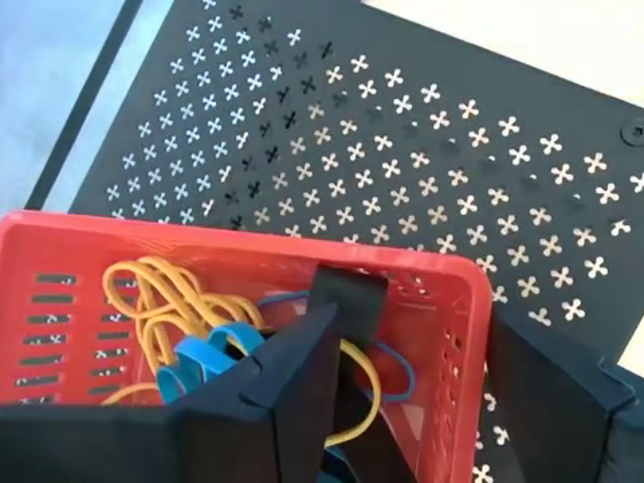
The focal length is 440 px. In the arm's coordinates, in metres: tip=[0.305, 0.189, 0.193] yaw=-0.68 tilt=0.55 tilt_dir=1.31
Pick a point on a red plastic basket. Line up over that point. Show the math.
Red plastic basket: pixel (205, 315)
Where the gripper would land: (431, 318)
Offset right in the picture: about -0.075 m
Offset up in the picture: about 0.001 m
Picture right, in the arm's axes = (cos(yaw), sin(yaw)) = (cos(-0.68), sin(-0.68)) = (0.778, -0.629)
Picture up, in the arm's axes = (-sin(yaw), cos(yaw)) = (0.629, 0.778)
Move = offset right * picture right + offset up * picture up = -0.075 * (0.778, -0.629) + 0.001 * (0.629, 0.778) = (-0.058, 0.048) m
Goal = tip + move = (0.305, 0.189) + (-0.058, 0.048) = (0.247, 0.237) m
Length of the move = sqrt((-0.058)^2 + 0.048^2) = 0.075 m
Lined up to begin with (within 0.02 m)? 0.075 >= 0.02, so no
